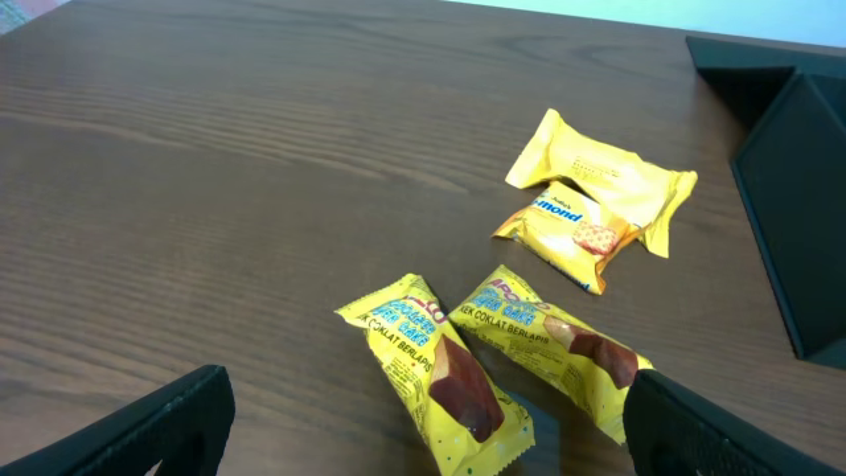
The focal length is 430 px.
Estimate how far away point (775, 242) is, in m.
0.277
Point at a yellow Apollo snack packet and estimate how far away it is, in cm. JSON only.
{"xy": [641, 189], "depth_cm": 27.8}
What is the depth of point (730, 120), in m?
0.390
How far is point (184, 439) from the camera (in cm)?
7.9
